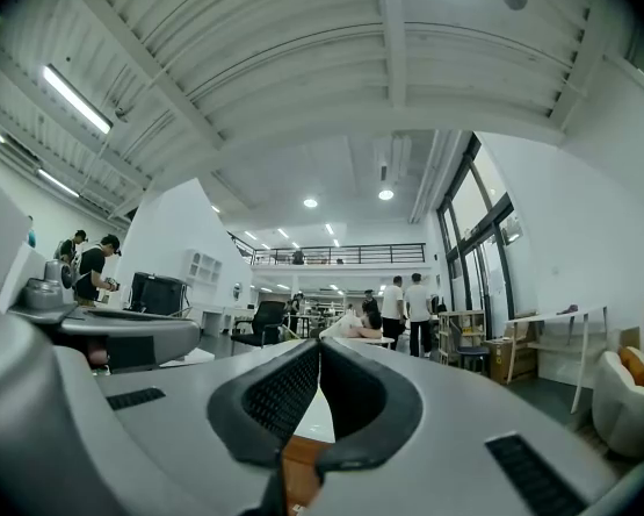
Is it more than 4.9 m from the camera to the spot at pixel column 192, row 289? No.
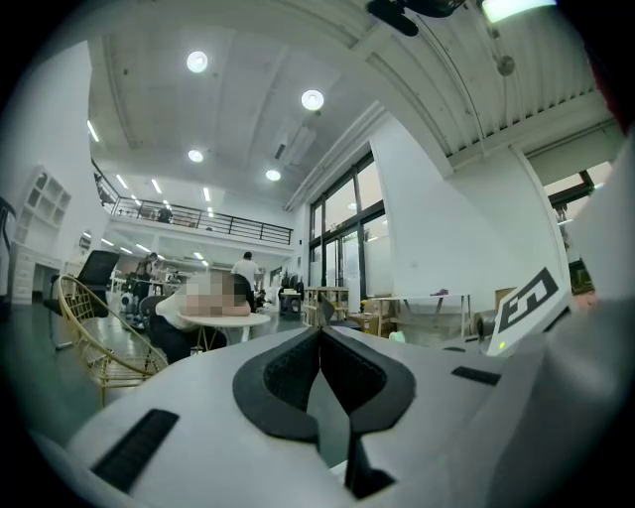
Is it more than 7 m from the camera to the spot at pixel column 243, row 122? No.
